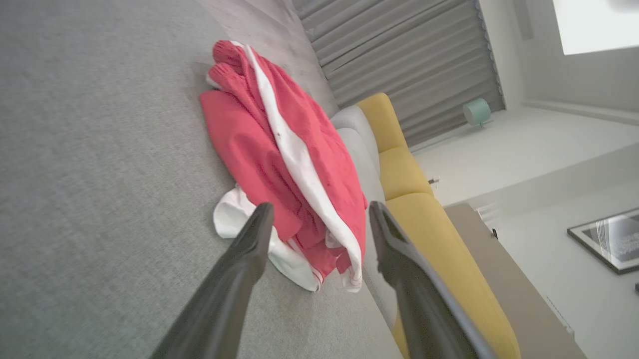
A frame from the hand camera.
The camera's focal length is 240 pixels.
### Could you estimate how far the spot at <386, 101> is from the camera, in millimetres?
2706

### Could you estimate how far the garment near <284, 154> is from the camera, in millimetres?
228

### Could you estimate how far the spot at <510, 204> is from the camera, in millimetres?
1787

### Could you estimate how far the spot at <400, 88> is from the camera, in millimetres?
3303

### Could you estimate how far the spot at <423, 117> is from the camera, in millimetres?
3411

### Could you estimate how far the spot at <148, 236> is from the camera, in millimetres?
144

